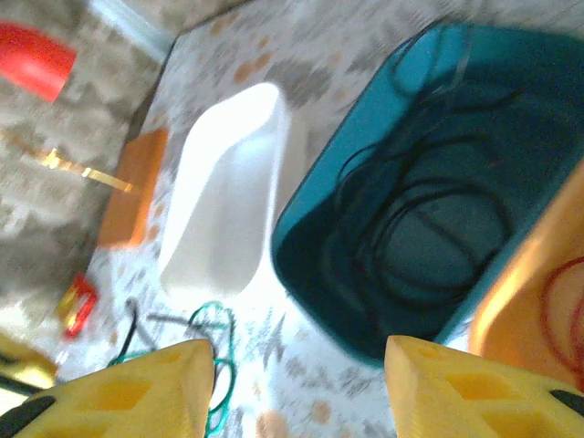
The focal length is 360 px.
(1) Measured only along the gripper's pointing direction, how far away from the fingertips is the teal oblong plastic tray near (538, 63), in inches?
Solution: about 7.6 in
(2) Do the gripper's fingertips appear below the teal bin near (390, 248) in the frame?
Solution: yes
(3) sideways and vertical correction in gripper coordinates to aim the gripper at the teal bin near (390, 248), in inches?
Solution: right: 3.2 in / down: 3.2 in
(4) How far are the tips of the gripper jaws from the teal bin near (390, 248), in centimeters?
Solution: about 22.8 cm
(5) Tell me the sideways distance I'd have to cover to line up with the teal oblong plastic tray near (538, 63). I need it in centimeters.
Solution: right: 16.8 cm
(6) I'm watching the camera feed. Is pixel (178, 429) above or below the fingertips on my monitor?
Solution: below
